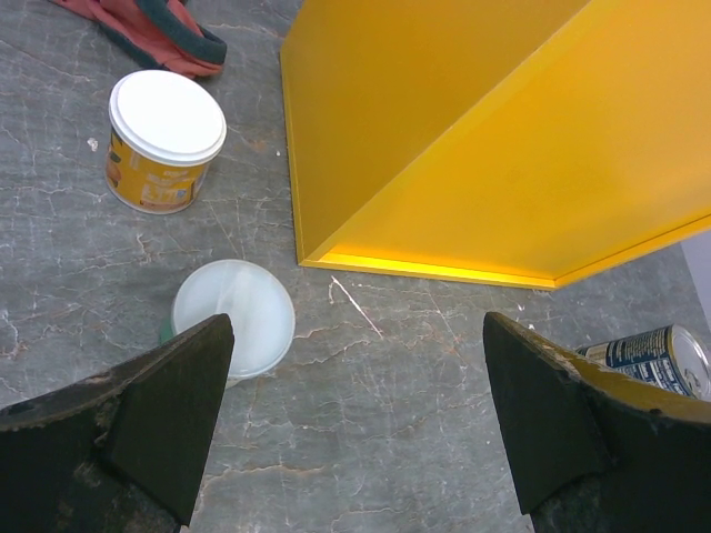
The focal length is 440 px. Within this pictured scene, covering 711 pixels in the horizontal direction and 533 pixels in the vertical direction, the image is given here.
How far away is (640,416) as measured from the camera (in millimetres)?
64

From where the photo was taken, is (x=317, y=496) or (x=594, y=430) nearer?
(x=594, y=430)

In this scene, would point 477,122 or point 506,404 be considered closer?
point 506,404

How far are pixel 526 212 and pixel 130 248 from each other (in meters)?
0.29

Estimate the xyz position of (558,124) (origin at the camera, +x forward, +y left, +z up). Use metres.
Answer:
(0.234, -0.107, 0.077)

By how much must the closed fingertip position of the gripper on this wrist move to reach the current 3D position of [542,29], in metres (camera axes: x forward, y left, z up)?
(0.024, -0.075, 0.115)

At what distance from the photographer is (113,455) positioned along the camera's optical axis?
3.08 inches

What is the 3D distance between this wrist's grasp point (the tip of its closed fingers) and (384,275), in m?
0.25

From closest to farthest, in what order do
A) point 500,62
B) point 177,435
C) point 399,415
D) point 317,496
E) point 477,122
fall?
1. point 177,435
2. point 500,62
3. point 477,122
4. point 317,496
5. point 399,415

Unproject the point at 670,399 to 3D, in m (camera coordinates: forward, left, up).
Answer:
(0.075, -0.054, -0.023)

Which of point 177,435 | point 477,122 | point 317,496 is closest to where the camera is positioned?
point 177,435

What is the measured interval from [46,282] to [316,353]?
7.13 inches

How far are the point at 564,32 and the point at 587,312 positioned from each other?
47.7cm

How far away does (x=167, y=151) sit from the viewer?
25.1 centimetres

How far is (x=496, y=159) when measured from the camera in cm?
25.9

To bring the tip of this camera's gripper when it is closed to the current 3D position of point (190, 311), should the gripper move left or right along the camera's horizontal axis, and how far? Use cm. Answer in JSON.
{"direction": "left", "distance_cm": 8.8}

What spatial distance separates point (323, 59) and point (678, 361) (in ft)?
1.41

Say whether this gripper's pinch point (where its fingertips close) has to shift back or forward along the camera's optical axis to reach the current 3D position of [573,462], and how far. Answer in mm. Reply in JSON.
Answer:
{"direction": "back", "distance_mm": 65}

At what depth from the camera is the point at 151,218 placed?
305mm

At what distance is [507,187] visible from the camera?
29.3 cm

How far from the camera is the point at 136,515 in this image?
0.282ft

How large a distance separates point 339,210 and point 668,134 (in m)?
0.21

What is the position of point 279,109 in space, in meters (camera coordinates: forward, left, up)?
(0.411, 0.079, 0.149)

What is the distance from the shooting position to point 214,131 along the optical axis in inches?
10.69

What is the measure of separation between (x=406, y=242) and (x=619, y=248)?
0.25m

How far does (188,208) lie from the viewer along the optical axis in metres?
0.32

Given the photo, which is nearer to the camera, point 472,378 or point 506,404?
point 506,404
